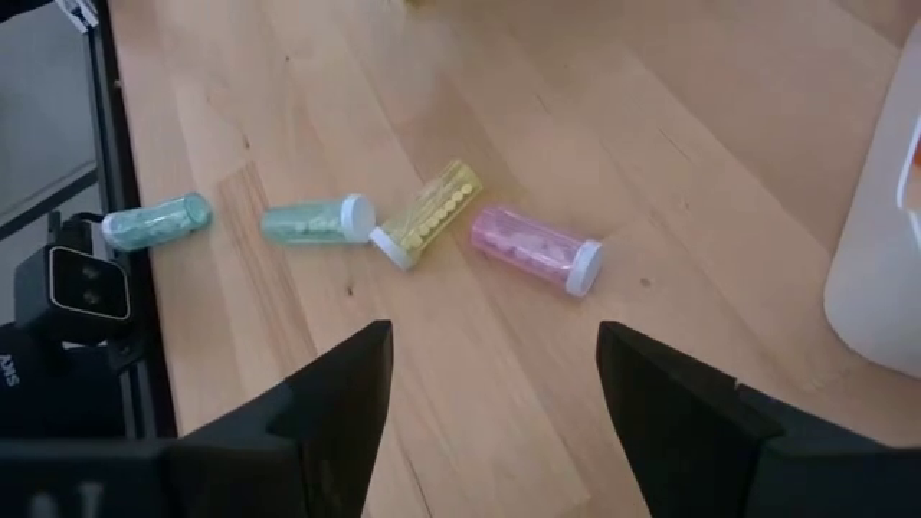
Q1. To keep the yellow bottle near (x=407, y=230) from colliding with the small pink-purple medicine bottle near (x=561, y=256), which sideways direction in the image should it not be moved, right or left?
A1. Right

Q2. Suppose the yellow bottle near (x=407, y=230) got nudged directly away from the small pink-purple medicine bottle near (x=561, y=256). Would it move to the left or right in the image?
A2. Left

